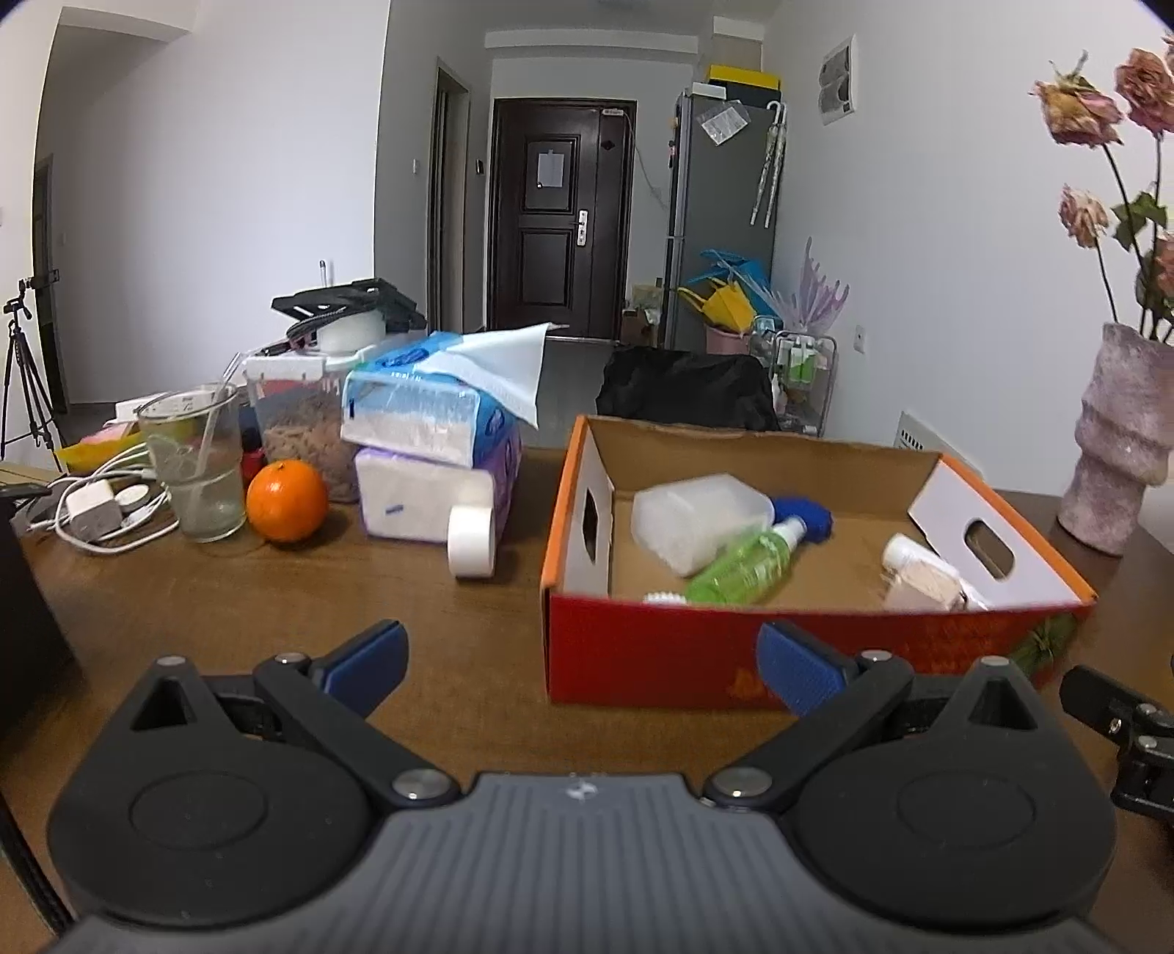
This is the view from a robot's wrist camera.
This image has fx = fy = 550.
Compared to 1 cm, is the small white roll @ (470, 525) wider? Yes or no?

yes

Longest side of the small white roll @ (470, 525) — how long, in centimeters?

roughly 4.5 cm

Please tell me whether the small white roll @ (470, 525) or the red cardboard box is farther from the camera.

the small white roll

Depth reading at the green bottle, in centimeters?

roughly 32.6 cm

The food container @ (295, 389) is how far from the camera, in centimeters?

roughly 37.7 cm

